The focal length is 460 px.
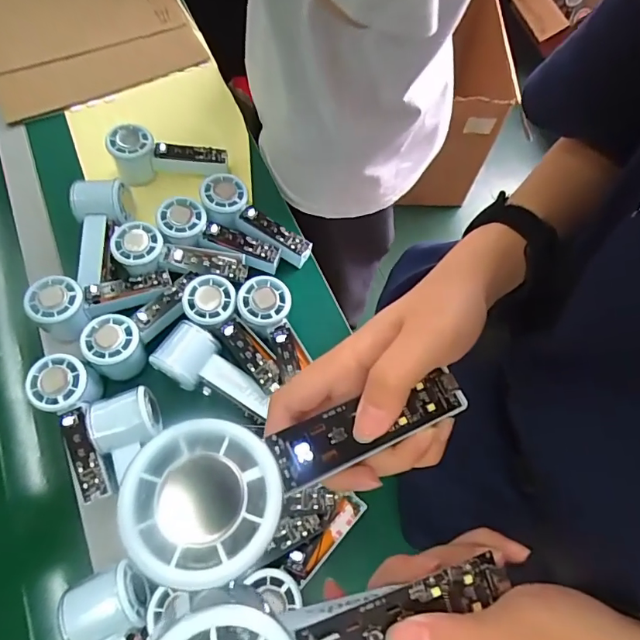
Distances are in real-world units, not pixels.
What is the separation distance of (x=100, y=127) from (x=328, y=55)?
0.41m

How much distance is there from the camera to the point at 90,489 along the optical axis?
17.63 inches

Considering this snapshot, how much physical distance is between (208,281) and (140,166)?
20.7 cm

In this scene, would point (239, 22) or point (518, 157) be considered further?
point (518, 157)

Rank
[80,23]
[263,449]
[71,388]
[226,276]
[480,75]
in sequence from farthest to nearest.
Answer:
[480,75] → [80,23] → [226,276] → [71,388] → [263,449]

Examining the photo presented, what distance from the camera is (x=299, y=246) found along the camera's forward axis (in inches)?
22.35

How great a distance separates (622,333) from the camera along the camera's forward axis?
0.691 feet

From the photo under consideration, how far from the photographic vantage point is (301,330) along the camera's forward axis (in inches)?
22.12

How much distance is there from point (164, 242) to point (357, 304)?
63.4 cm

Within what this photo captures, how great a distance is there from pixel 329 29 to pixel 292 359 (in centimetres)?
31.6

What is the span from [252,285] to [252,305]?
0.02m

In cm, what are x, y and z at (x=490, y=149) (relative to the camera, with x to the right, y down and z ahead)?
(47.8, -48.0, 130.3)

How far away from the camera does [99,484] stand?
44.9 centimetres

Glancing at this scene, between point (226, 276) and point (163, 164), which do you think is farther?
point (163, 164)

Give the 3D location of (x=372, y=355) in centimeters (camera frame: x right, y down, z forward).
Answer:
(2.4, 1.6, 21.3)

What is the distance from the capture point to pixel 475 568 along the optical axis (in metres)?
0.20

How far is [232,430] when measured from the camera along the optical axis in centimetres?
18.3

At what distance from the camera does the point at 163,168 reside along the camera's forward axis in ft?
2.03

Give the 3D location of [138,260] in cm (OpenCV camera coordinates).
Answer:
(-20.6, -6.7, 52.5)

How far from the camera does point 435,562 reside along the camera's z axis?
0.21 meters

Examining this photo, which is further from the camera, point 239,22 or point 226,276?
point 239,22

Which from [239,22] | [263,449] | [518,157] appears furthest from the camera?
[518,157]

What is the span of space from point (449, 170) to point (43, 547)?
1407 millimetres
